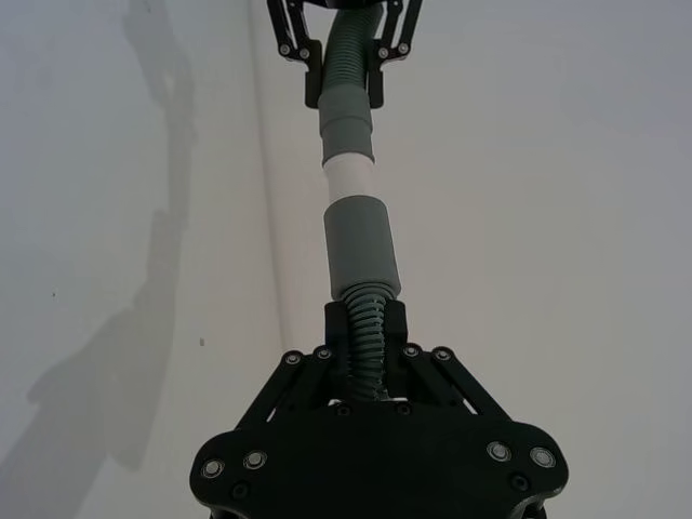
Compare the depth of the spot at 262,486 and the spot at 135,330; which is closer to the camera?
spot at 262,486
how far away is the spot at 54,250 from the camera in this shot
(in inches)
6.8
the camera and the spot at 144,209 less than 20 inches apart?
Yes
